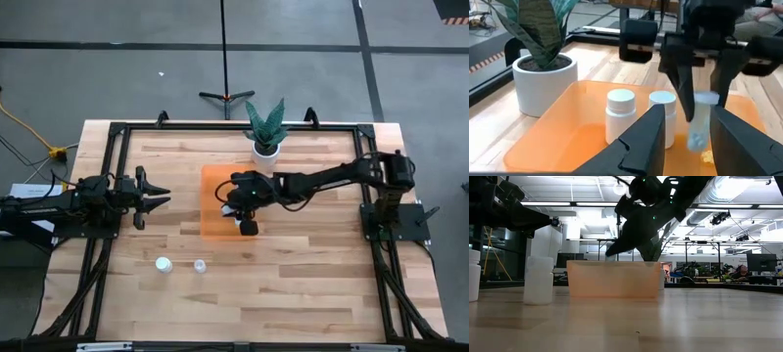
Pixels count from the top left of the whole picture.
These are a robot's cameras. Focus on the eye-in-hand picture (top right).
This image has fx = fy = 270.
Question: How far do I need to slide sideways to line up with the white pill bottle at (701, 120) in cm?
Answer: Right: 2.6 centimetres.

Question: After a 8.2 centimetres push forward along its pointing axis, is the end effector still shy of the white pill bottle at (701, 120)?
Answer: Yes.

